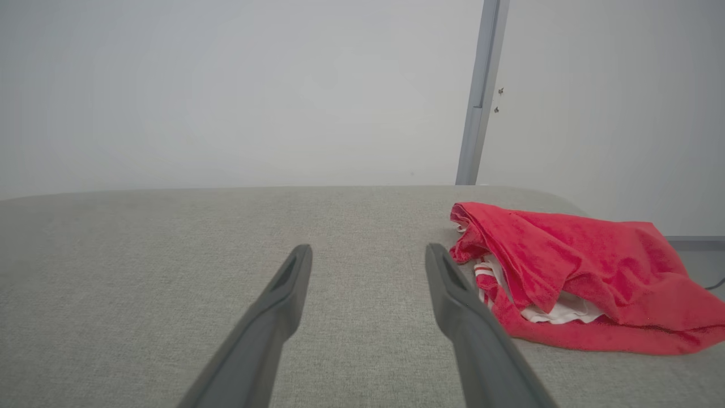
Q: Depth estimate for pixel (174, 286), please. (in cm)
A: 25.4 cm
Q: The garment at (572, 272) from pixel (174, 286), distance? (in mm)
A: 330 mm
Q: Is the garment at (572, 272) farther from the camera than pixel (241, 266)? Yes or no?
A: no
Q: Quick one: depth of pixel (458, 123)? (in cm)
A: 57.7 cm
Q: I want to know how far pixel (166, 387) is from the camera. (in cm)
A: 18.4 cm
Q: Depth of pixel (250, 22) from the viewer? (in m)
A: 0.463 m
